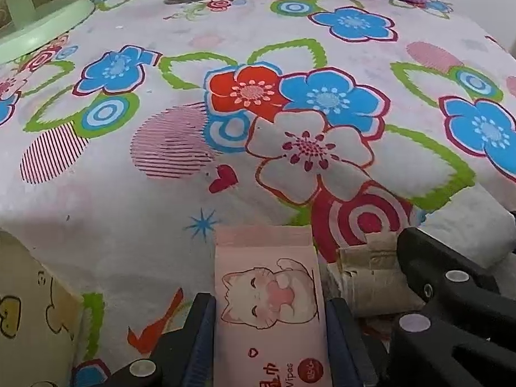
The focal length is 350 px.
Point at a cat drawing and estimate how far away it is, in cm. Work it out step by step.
Pixel: (262, 298)
Edge pixels: (225, 301), (314, 287)
Size in the image = √((314 - 225)² + (301 - 287)²) = 90 px
True size ≈ 3.3 cm
Depth = focal length · true size / size in the image = 350 · 3.3 / 90 = 12.8 cm
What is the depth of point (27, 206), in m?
0.17
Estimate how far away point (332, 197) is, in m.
0.16
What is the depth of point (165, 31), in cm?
28.7
